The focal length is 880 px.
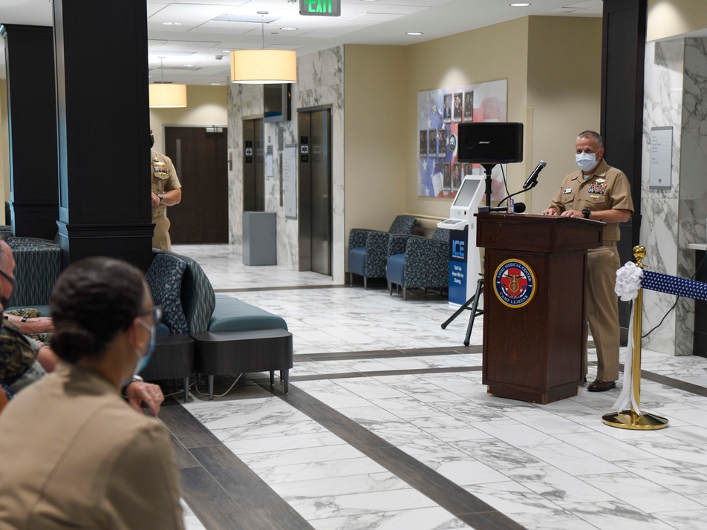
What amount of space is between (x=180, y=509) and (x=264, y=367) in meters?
4.35

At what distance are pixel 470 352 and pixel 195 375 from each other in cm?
230

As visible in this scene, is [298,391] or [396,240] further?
[396,240]

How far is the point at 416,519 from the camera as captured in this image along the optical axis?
3664 millimetres

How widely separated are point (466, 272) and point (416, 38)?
3.37 meters

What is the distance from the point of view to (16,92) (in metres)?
9.80

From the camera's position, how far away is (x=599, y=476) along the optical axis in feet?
13.8

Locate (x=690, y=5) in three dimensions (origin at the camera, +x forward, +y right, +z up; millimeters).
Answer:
(6935, 2655, 2046)

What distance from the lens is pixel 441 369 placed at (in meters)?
6.67

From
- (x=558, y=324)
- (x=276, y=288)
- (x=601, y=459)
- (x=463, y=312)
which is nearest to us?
(x=601, y=459)

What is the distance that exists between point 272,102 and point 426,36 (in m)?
3.82

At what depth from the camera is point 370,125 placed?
11.9m

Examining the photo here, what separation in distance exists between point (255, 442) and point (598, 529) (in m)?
1.98

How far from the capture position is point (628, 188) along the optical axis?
5.96 m

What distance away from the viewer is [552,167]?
951 cm

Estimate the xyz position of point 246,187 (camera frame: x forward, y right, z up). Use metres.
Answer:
(15.92, -1.93, 1.40)

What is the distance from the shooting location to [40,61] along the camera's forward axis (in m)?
9.91

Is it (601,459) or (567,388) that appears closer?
(601,459)

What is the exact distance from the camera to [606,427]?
5.10 meters

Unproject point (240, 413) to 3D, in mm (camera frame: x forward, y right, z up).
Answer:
(5430, -694, -914)

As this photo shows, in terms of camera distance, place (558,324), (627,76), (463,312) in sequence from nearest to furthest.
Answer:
(558,324) → (627,76) → (463,312)

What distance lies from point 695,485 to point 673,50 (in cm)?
429

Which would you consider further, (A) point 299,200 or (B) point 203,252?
(B) point 203,252
